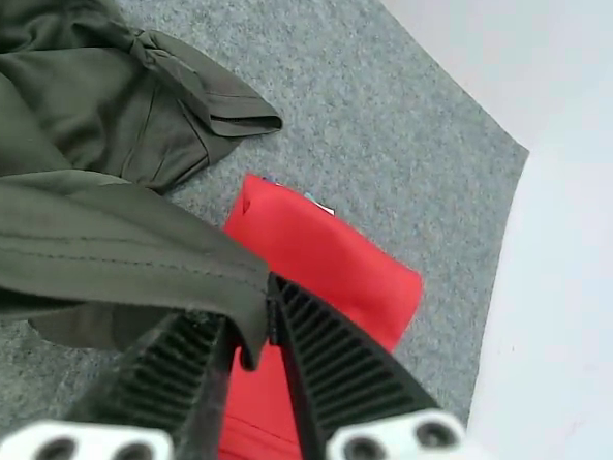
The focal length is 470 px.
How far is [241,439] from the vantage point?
0.941ft

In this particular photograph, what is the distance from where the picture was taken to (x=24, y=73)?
10.97 inches

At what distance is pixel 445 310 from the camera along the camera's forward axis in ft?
1.707

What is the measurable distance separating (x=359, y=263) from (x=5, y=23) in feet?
0.881

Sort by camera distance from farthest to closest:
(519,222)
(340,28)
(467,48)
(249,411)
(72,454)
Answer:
(467,48), (519,222), (340,28), (249,411), (72,454)

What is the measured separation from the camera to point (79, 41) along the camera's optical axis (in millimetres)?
305

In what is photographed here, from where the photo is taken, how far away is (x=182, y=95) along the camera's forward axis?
344 mm

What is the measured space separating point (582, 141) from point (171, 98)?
50.0cm

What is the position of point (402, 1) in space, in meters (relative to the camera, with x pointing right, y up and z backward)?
(0.214, 0.510, -1.051)

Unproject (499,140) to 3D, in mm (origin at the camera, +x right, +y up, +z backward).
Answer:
(246, 115, -604)

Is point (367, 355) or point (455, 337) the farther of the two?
point (455, 337)

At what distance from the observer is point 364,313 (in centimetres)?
32.7

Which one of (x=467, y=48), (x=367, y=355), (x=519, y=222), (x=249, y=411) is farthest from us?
(x=467, y=48)

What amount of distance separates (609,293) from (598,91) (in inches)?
10.58

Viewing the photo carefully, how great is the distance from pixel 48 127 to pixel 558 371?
50.6 cm

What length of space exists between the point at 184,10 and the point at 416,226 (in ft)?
0.993

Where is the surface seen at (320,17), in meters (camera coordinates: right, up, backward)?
(0.013, 0.198, -0.436)

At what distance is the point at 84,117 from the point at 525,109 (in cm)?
59.1

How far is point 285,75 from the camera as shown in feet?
1.336

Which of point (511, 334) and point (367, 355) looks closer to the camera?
point (367, 355)

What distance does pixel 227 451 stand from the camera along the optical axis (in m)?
0.284

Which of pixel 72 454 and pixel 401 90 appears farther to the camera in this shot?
pixel 401 90

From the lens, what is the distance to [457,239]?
0.542 m
